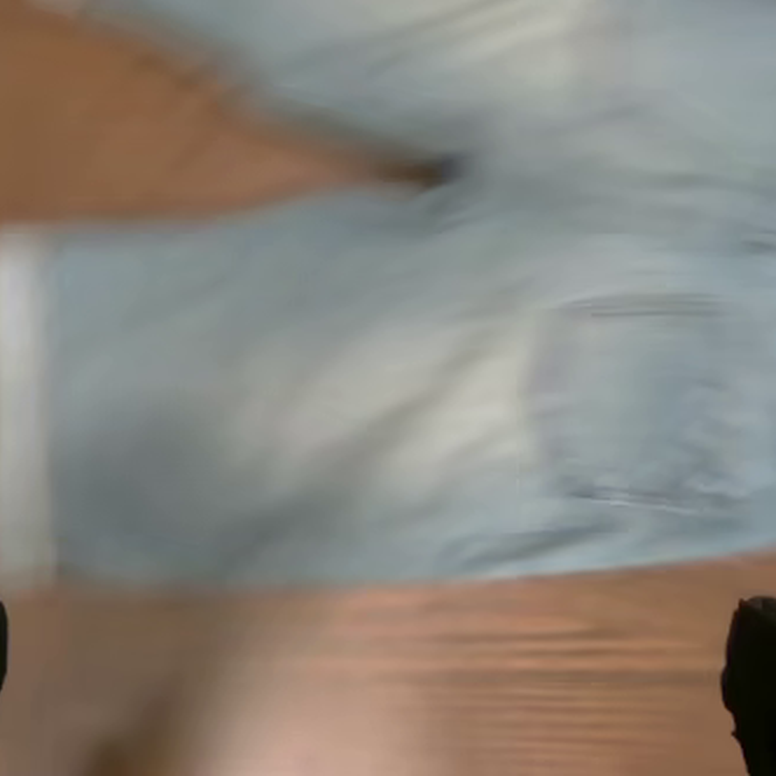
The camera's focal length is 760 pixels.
1. What about the denim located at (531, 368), within 810 millimetres of the jaw tips? True or false?
True
